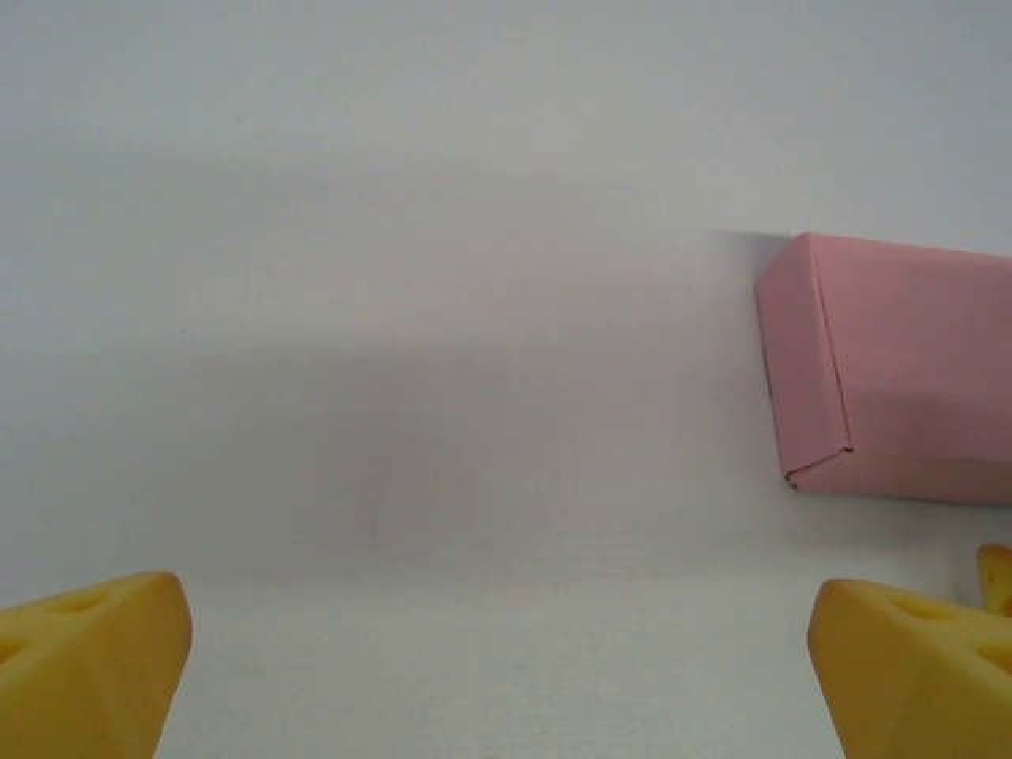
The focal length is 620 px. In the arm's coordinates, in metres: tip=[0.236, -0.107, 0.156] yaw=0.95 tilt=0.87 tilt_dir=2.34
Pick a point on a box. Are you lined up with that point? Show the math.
Box: at (894, 372)
Where the gripper would land if lowered straight down: (431, 624)
Gap right in the image ≈ 0.174 m
Gap up in the image ≈ 0.091 m
Image right, in the arm's axes = (cos(yaw), sin(yaw)) = (cos(0.95), sin(0.95)) = (0.582, 0.813)
Image up, in the arm's axes = (-sin(yaw), cos(yaw)) = (-0.813, 0.582)
Move = gap right · image right + gap up · image up = 0.174 · (0.582, 0.813) + 0.091 · (-0.813, 0.582) = (0.027, 0.194) m
Target = tip + move = (0.236, -0.107) + (0.027, 0.194) = (0.263, 0.087) m
Length of the move = √(0.027² + 0.194²) = 0.196 m
Lined up (within 0.02 m)? 0.196 ≥ 0.02, so no
